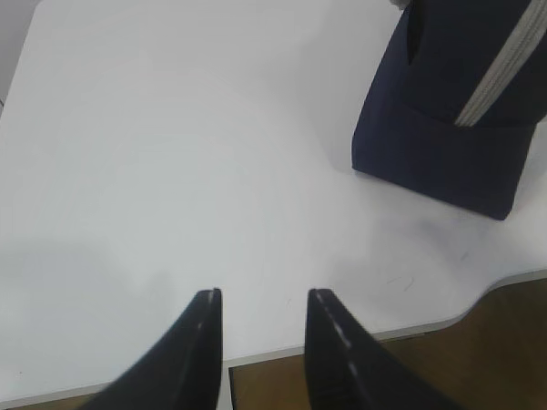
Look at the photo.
teleop check: sideways distance from claw to the navy fabric at column 410, row 145 in mm? Roughly is fine. Just the number. Positive means right. 121
how far ahead along the gripper direction is the navy fabric at column 410, row 145
Report lengths in mm. Roughly is fine. Just the number. 256
